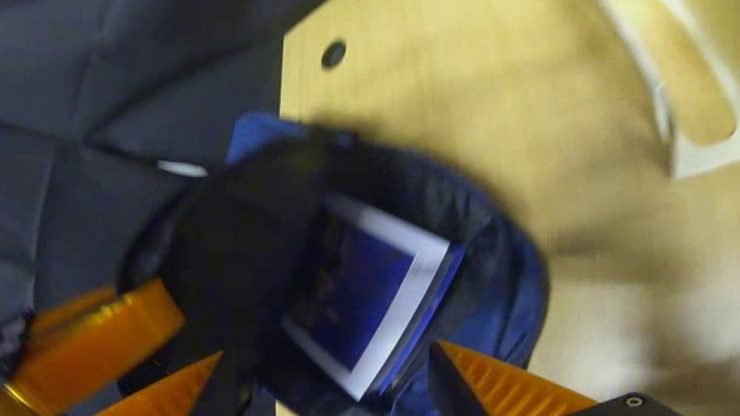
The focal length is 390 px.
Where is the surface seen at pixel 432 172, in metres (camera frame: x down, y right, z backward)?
(-0.031, 0.050, -0.302)

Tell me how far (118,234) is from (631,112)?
2.762ft

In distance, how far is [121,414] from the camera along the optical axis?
8.4cm

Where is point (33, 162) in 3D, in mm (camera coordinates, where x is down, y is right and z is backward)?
(-95, -646, -529)

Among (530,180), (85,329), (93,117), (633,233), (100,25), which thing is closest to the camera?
(85,329)

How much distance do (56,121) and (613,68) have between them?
837 millimetres

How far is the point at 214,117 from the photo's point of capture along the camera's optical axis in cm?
69.7

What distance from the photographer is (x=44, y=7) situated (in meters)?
0.314

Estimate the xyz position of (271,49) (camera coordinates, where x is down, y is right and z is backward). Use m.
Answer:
(-0.324, -0.168, -0.619)

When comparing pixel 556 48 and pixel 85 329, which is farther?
pixel 556 48

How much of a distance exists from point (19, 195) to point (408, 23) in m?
0.769

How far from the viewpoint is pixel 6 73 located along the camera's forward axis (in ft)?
1.236

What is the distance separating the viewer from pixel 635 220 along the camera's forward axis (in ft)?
0.790

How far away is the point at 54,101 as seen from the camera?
486 mm

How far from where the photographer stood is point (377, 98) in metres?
0.447

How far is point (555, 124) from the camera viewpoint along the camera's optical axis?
0.291 m

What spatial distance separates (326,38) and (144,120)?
396 mm

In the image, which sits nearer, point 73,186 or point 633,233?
point 633,233

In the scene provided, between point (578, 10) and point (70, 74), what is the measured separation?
71.5 cm

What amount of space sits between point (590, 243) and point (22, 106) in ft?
2.780

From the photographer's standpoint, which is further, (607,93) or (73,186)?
(73,186)

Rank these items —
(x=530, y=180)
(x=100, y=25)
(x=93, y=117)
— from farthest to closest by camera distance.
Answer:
(x=93, y=117) > (x=100, y=25) > (x=530, y=180)

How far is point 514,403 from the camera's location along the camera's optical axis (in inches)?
3.94
